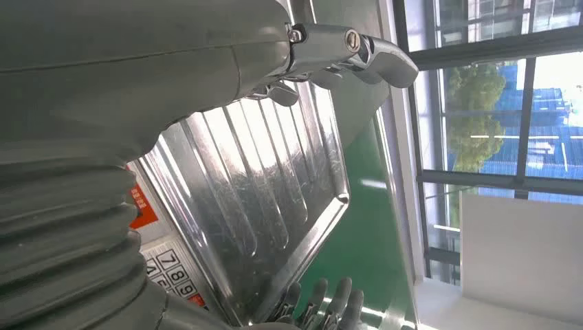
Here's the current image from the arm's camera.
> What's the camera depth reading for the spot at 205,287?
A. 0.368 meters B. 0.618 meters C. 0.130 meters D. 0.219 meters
D.
